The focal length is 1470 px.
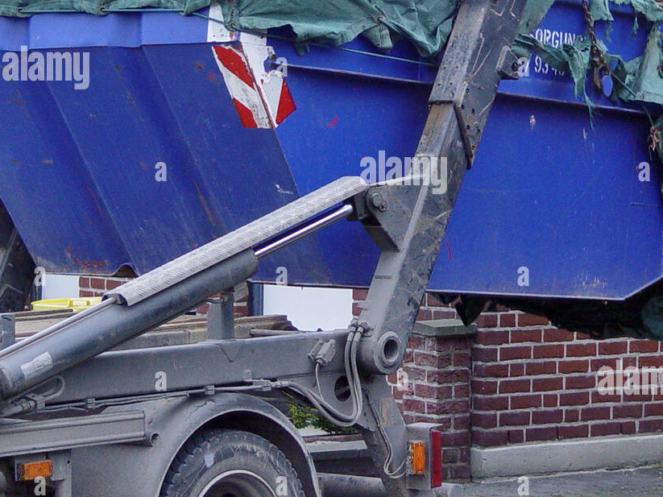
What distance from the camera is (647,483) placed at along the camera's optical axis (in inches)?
360

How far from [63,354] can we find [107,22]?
1564 mm

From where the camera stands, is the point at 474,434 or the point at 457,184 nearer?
the point at 457,184

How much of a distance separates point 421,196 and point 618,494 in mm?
4035

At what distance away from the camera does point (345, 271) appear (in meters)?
5.63

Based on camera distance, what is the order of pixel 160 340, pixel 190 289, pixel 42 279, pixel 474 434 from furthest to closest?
pixel 42 279 > pixel 474 434 > pixel 160 340 > pixel 190 289

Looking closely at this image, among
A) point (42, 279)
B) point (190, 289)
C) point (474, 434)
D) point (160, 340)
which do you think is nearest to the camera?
point (190, 289)

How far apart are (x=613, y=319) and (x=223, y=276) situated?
2426 millimetres

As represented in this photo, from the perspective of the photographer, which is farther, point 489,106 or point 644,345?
point 644,345

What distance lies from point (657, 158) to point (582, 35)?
0.69 m

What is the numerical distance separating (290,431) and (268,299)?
5.10 metres

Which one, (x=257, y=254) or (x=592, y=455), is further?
(x=592, y=455)

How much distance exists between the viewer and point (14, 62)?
19.9 feet

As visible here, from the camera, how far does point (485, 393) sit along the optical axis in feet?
30.0

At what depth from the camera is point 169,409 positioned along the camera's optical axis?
16.2 feet

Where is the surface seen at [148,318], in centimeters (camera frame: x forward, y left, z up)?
(480, 59, -23)

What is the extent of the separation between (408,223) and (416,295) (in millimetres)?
264

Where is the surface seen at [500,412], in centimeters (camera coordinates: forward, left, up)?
(920, -106, -103)

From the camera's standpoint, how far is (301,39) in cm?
529

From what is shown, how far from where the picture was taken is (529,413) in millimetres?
9340

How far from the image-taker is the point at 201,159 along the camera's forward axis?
5626 millimetres

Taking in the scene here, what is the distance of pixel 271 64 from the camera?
5263 mm

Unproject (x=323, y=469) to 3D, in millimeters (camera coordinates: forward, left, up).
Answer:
(5732, 30, -855)
